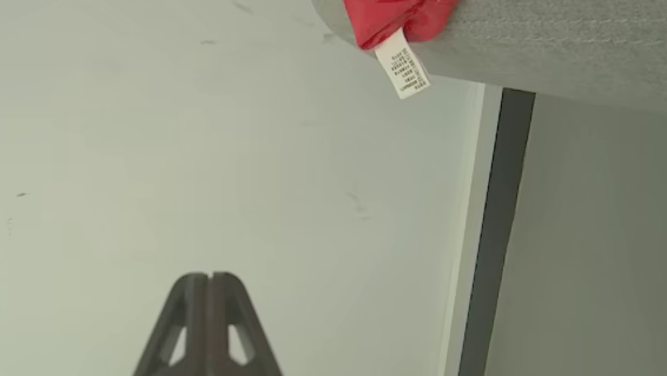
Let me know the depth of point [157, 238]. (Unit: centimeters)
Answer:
Looks like 63.8cm.
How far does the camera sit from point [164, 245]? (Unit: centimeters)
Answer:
Somewhere near 64.2cm.
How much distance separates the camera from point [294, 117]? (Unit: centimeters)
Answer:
It's roughly 64.3cm from the lens.
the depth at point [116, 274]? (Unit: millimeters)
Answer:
Maybe 634mm.
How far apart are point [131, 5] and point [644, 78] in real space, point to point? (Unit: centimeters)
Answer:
Best guess: 48.4cm.
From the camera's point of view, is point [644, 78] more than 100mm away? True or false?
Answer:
true
